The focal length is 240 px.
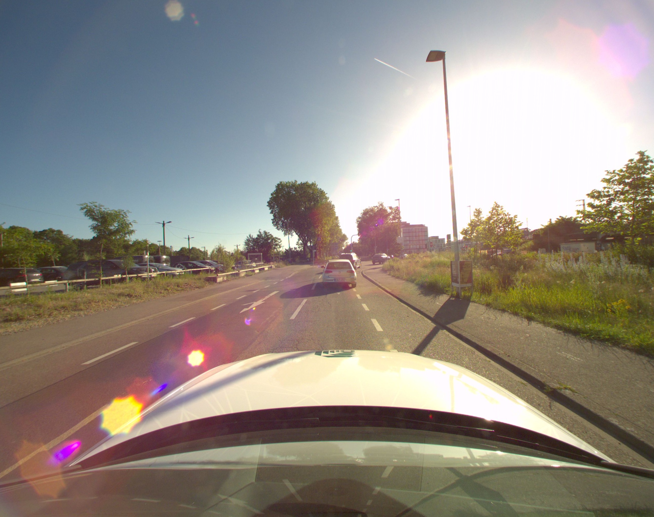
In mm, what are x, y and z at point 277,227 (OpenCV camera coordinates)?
(-16476, -8875, 75052)

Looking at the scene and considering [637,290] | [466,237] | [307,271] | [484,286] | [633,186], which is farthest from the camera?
[466,237]

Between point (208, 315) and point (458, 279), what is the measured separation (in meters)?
8.08

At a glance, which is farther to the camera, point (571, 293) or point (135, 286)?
point (135, 286)

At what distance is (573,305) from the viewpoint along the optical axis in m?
5.67

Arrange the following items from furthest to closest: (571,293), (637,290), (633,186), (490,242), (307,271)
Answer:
(307,271) > (490,242) > (633,186) > (637,290) > (571,293)

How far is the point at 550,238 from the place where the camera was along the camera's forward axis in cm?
5750

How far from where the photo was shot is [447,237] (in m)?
55.3

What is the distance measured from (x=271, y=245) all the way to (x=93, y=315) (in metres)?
38.9

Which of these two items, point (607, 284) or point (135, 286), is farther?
point (135, 286)

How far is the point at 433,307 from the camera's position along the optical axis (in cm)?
703

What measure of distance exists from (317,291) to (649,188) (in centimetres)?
1456

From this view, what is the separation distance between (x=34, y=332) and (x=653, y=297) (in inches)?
589

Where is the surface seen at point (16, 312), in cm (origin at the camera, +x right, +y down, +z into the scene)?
(-902, 157, 700)

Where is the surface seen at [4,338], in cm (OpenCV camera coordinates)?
(-752, 185, 562)

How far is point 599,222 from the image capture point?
12787mm

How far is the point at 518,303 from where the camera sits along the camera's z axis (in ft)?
20.6

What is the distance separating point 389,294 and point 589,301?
573 centimetres

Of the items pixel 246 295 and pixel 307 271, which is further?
pixel 307 271

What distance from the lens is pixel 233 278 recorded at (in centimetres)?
2037

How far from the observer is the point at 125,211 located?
12.6 meters

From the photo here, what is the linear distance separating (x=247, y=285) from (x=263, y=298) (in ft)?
23.0

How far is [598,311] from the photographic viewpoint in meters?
5.36
